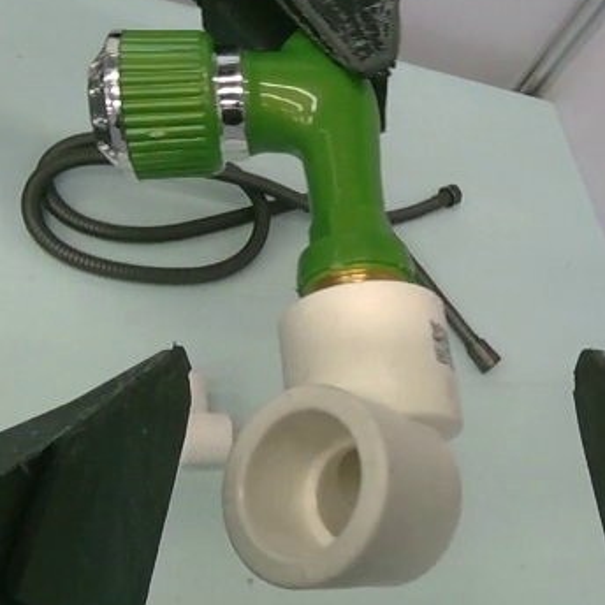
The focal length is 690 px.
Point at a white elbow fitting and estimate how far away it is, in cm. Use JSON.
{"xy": [342, 486], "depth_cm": 13.9}
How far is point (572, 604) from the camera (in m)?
0.54
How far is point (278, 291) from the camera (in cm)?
57.6
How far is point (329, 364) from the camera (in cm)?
14.6
